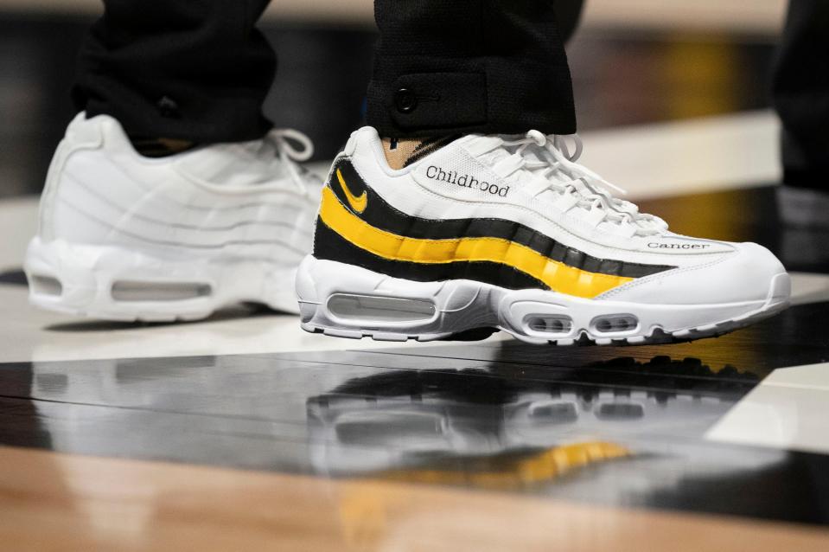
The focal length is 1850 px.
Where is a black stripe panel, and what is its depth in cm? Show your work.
Pixel: (480, 229)
Edge pixels: (334, 193), (672, 268)
Apparent size = sqrt((672 - 334)^2 + (268 - 193)^2) = 346 px
Real size ≈ 21.5 cm
Distance = focal length * real size / apparent size = 1850 * 21.5 / 346 = 115.0 cm
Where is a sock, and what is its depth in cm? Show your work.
Pixel: (411, 149)
Edge pixels: (385, 156), (459, 137)
Apparent size = sqrt((459 - 385)^2 + (156 - 137)^2) = 76 px
Real size ≈ 4.8 cm
Distance = focal length * real size / apparent size = 1850 * 4.8 / 76 = 116.8 cm
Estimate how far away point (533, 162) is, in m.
1.16
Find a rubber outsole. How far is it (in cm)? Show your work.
Pixel: (507, 311)
Edge pixels: (300, 301), (784, 308)
Apparent size = sqrt((784 - 300)^2 + (308 - 301)^2) = 484 px
Real size ≈ 30.0 cm
Distance = focal length * real size / apparent size = 1850 * 30.0 / 484 = 114.7 cm
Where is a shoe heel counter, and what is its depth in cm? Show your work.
Pixel: (58, 172)
Edge pixels: (39, 236), (85, 115)
Apparent size = sqrt((85 - 39)^2 + (236 - 115)^2) = 129 px
Real size ≈ 9.3 cm
Distance = focal length * real size / apparent size = 1850 * 9.3 / 129 = 133.4 cm
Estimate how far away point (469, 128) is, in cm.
115.2
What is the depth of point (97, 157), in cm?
132.8
